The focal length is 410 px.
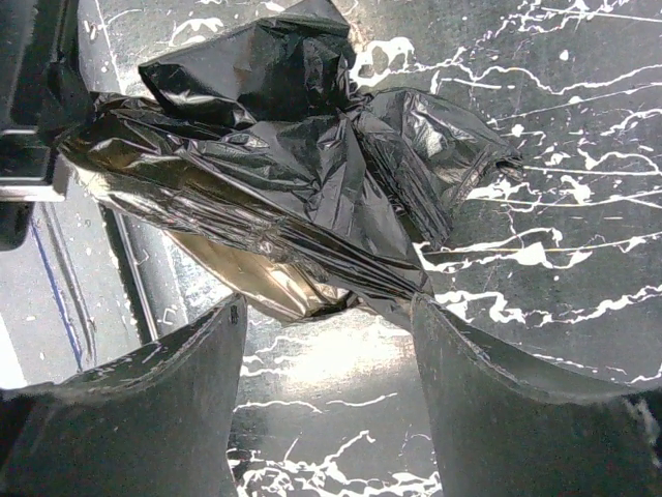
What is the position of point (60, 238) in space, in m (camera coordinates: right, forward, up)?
(-0.216, 0.315, 0.011)

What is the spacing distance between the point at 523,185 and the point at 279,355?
0.685 feet

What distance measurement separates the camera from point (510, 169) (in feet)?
0.843

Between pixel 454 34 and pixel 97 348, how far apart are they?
352mm

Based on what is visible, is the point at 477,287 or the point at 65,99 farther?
the point at 477,287

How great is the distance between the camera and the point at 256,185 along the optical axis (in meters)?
0.169

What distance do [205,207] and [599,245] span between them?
0.242 m

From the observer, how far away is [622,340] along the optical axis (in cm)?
26.7

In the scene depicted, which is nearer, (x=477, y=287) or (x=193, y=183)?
(x=193, y=183)

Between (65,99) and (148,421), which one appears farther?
(65,99)

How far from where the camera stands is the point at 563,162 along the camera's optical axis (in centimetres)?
25.2

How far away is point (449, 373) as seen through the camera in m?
0.101

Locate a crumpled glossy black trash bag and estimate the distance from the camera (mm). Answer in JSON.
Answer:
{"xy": [300, 166], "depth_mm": 179}

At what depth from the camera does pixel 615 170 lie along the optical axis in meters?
0.248

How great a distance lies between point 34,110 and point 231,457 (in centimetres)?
29.4

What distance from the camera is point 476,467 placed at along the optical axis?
0.083 m

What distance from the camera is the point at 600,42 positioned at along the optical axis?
237mm

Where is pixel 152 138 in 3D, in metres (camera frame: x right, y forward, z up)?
(-0.078, 0.171, 0.049)
